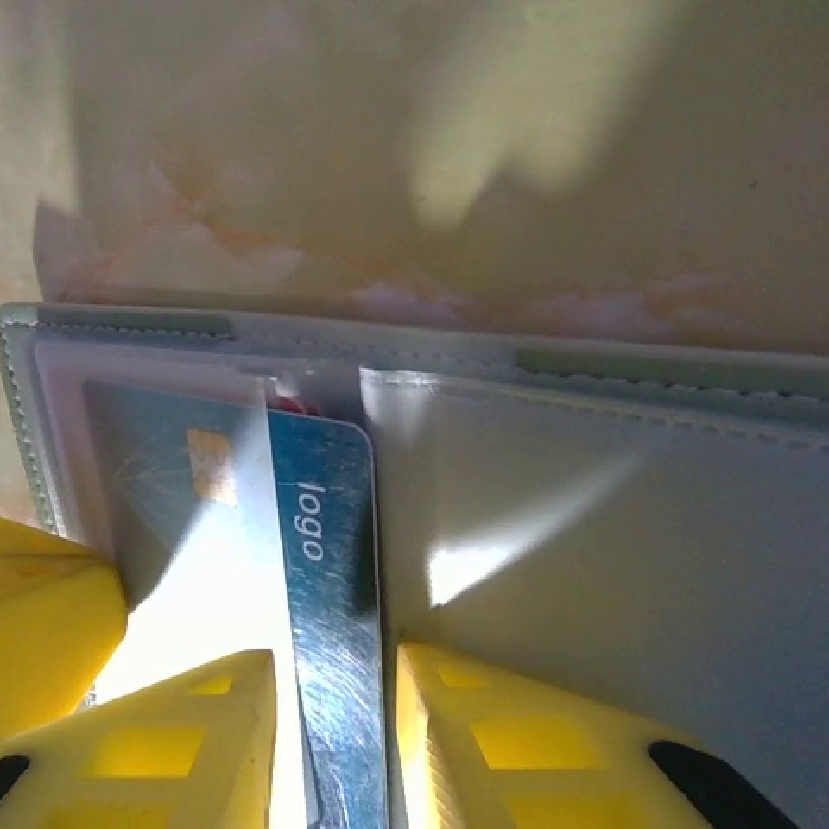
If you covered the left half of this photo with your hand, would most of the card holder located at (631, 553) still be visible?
Yes.
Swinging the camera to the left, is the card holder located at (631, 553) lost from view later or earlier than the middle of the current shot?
Earlier.
